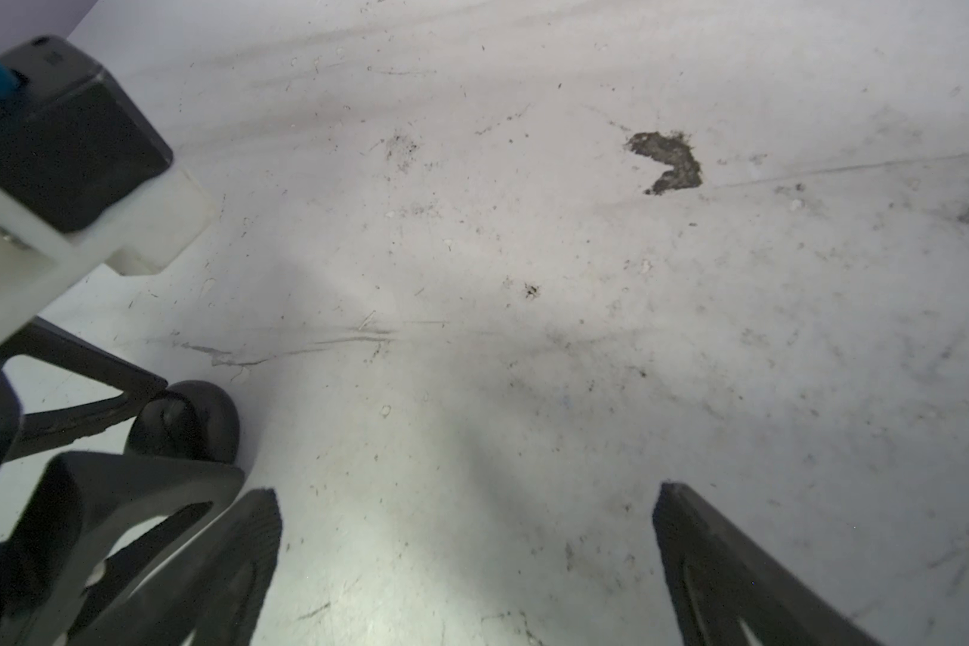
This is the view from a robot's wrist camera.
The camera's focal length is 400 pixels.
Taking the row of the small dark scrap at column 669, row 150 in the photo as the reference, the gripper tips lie below it.
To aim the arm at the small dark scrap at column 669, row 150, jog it 3 inches right and 2 inches up.
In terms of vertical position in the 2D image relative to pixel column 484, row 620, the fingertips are further up.
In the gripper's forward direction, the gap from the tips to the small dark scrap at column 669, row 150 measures 4 inches.
